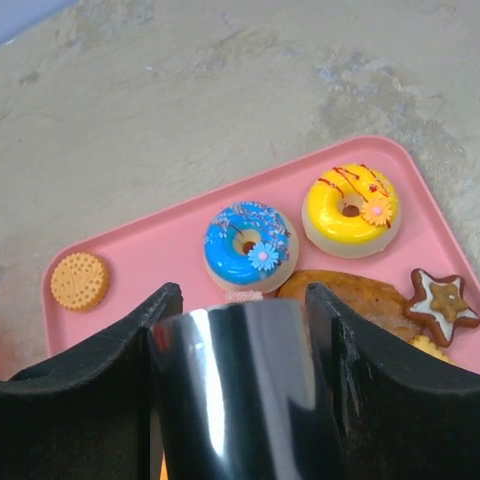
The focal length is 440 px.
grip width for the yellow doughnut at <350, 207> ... 6 centimetres
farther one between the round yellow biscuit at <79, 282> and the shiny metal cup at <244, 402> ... the round yellow biscuit
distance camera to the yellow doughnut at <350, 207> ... 30 centimetres
